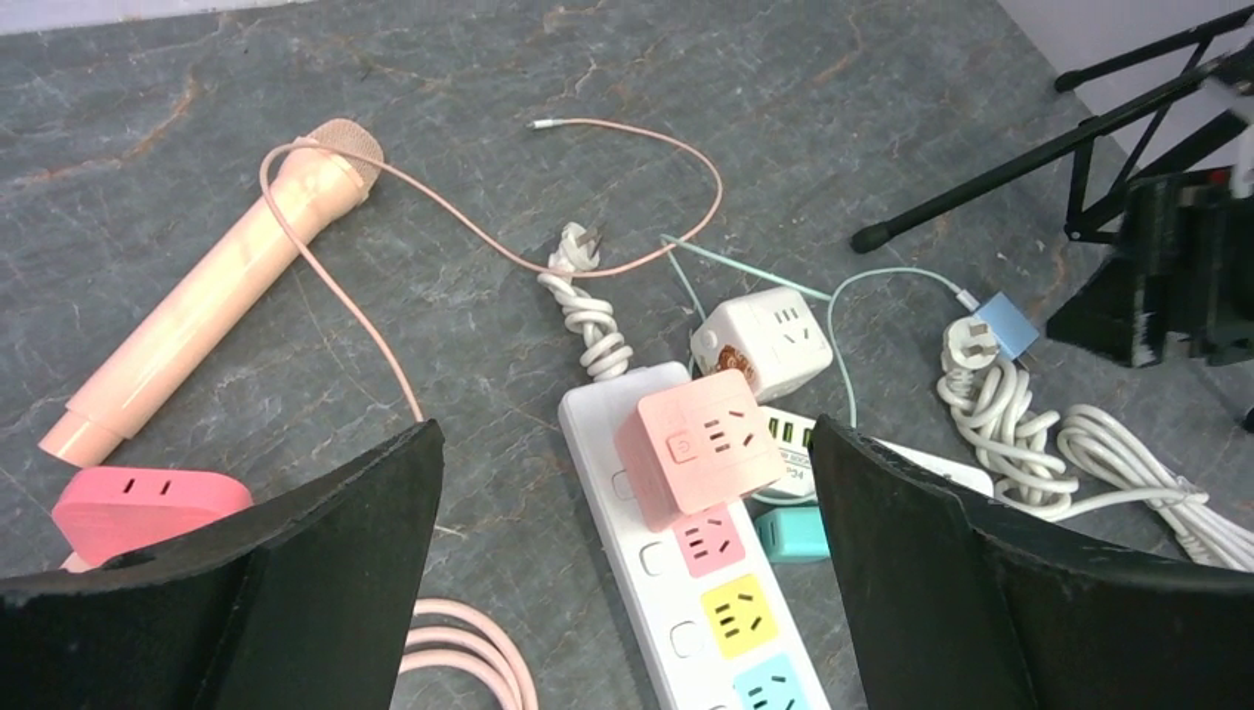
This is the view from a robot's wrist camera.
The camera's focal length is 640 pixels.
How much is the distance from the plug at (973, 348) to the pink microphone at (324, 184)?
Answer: approx. 41.8cm
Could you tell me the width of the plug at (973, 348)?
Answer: approx. 3.5cm
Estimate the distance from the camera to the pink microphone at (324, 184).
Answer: approx. 36.9cm
